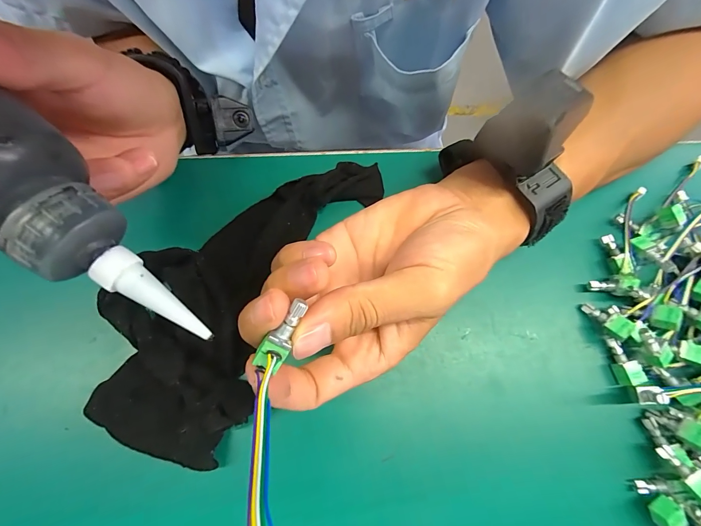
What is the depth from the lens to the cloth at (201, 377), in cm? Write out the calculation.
Opposite edges: (340, 162), (160, 459)
True size parallel to the image plane ≈ 21.8 cm
Size in the image = sqrt((340 - 160)^2 + (459 - 162)^2) = 347 px
Focal length ≈ 340 px
Distance = focal length * true size / size in the image = 340 * 21.8 / 347 = 21.4 cm
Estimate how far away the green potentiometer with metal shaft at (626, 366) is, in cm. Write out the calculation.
Opposite edges: (609, 337), (634, 386)
True size parallel to the image plane ≈ 3.4 cm
Size in the image = sqrt((634 - 609)^2 + (386 - 337)^2) = 55 px
Distance = focal length * true size / size in the image = 340 * 3.4 / 55 = 21.0 cm
